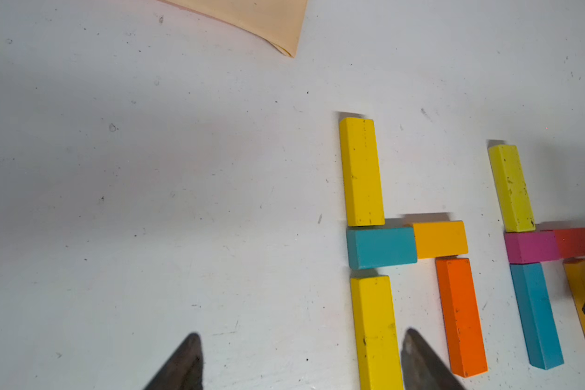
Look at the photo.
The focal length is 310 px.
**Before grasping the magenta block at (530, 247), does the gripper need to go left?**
nope

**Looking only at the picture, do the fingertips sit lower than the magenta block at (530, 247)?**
Yep.

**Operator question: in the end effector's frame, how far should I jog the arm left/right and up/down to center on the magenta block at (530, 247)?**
Right 9.4 in and down 5.0 in.

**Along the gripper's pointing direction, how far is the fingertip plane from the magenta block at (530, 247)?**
Roughly 7.6 in.

